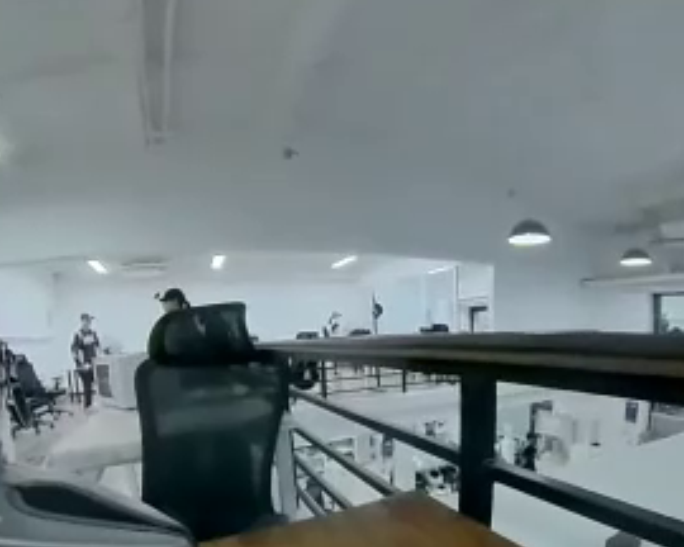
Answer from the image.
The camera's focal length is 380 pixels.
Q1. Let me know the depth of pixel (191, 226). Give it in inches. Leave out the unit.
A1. 168.5

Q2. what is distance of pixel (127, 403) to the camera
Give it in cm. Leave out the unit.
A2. 157.5

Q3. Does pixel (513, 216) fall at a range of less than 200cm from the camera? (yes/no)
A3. No

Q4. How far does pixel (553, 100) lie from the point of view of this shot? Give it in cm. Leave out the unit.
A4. 350.4

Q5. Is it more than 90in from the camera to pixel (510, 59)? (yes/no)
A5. Yes

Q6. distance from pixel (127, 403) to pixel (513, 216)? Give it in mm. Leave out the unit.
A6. 4981

